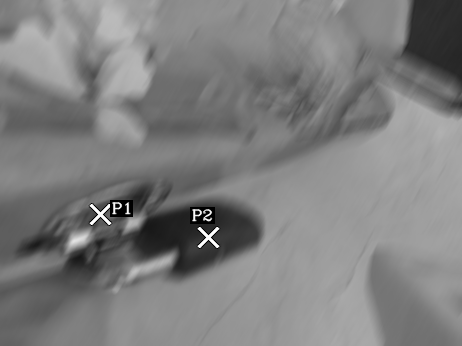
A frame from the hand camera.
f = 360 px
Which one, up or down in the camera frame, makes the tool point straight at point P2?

up

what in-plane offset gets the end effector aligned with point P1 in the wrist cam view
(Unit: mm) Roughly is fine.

left 26 / up 34

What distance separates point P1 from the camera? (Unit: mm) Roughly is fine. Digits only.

60

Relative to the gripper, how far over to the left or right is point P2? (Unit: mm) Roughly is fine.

left 8

